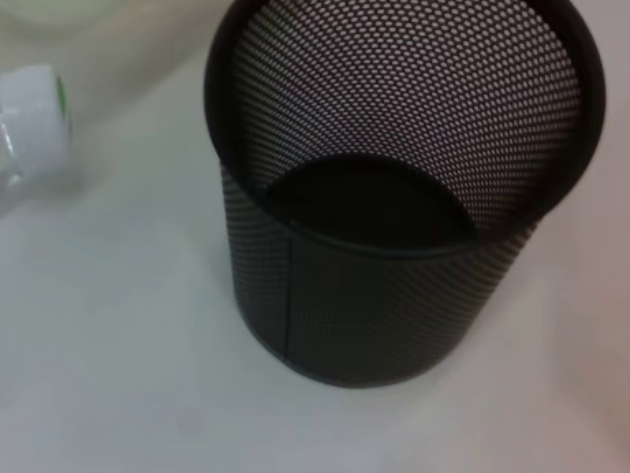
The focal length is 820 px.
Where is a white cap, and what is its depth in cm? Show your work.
Location: (34, 110)
Edge pixels: (25, 67), (47, 174)
Size in the image = √((47 − 25)² + (174 − 67)²) = 109 px
Physical size ≈ 3.3 cm
Distance from the camera = focal length × physical size ÷ size in the image = 820 × 3.3 ÷ 109 = 24.8 cm
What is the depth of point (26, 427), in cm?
25.5
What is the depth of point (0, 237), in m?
0.281
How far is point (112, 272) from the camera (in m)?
0.274
